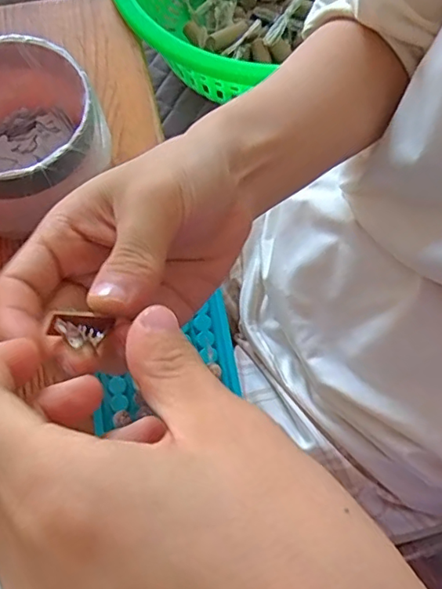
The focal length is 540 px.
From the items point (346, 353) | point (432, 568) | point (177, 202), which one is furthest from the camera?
point (432, 568)

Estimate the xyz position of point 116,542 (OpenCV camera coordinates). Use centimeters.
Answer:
(-1.9, 4.5, 9.7)

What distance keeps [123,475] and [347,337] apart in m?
0.291

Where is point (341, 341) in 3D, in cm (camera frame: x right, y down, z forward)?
(7.8, 3.1, 37.9)

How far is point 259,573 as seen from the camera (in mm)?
97

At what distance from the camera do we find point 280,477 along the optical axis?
112 millimetres

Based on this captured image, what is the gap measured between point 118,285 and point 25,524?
8.3cm

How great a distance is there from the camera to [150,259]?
0.175 metres

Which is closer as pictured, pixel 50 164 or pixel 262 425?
pixel 262 425

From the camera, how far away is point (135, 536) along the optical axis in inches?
3.84

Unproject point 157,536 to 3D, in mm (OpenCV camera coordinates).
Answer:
(-12, 44, 98)

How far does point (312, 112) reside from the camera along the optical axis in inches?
10.77

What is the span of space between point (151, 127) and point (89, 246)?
271 millimetres

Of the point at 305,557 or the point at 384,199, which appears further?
the point at 384,199

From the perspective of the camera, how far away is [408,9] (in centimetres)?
29.3

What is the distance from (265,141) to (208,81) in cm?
29.0

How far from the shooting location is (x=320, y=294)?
0.380 m

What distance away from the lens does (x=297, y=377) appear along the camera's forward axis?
39.9cm

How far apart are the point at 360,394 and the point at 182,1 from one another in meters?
0.490

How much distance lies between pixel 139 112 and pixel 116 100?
0.079 ft

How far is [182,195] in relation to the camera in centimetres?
18.7

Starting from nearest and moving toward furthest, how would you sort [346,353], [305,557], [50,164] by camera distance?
[305,557] < [50,164] < [346,353]

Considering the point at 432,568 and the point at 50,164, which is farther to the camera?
the point at 432,568
